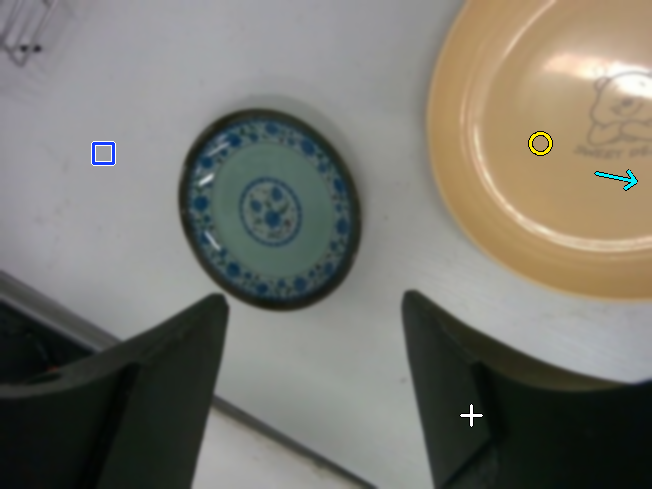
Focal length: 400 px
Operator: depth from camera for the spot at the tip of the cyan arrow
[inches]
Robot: It's roughly 8.5 in from the lens.
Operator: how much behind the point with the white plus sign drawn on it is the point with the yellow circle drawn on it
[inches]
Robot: My estimate is 5.8 in.
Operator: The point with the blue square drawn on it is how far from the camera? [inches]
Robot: 13.8 in, roughly.
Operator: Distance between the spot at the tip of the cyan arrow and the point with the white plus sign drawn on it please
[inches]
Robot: approx 8.1 in
